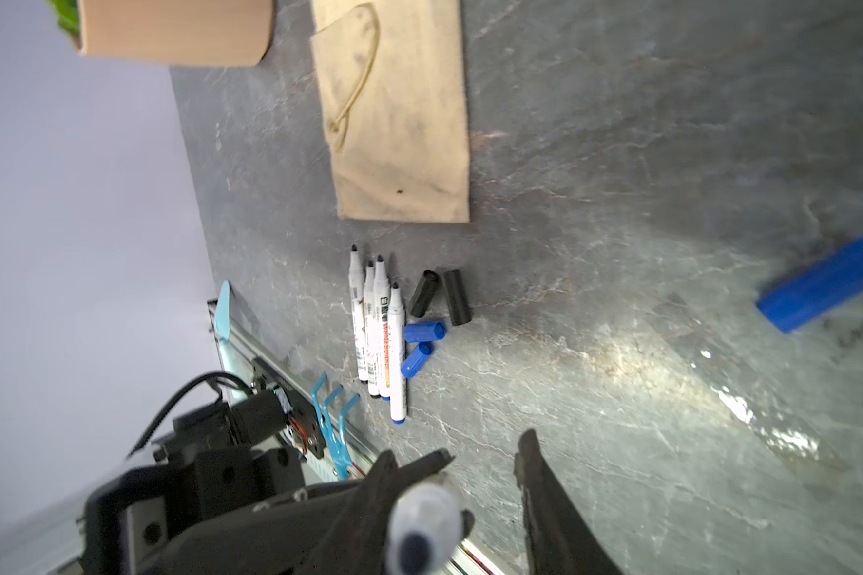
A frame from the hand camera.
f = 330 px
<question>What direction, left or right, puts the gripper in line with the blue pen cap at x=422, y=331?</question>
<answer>left</answer>
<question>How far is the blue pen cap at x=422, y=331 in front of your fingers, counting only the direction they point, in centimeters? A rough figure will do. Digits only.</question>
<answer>14</answer>
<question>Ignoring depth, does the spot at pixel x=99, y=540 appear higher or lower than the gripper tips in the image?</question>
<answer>lower</answer>
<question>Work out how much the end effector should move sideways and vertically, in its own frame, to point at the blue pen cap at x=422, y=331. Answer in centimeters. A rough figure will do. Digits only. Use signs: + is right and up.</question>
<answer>[-2, -5]</answer>
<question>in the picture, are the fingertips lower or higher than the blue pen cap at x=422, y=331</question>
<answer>lower</answer>
